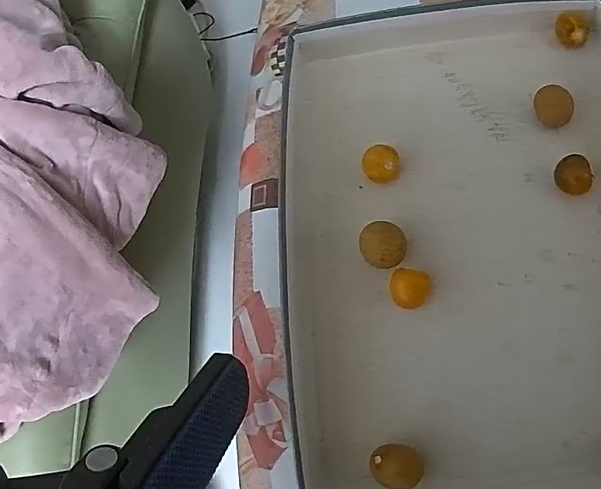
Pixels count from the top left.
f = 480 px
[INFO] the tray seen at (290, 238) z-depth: 26.4 centimeters
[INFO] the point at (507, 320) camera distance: 23.5 centimeters
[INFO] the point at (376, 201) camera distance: 27.8 centimeters
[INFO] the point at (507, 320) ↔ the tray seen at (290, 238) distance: 12.5 centimeters
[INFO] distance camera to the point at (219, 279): 93.4 centimeters
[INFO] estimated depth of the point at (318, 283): 27.8 centimeters
